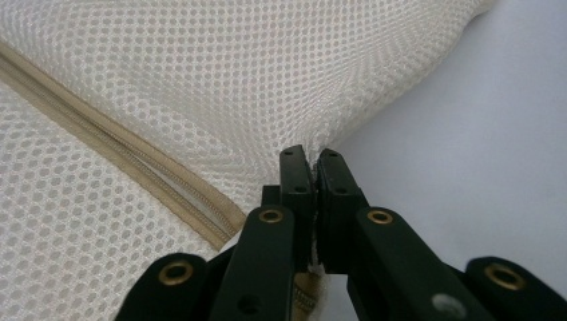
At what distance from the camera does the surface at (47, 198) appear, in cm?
Somewhere near 12.1 cm.
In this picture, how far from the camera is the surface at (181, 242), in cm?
It's about 11.1 cm away.
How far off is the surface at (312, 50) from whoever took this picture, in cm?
16.1 cm or so.
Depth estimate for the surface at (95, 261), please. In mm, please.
109 mm or so.
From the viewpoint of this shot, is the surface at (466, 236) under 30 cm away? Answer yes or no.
Yes
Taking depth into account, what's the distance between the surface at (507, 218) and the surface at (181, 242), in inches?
I'd say 5.6 in.
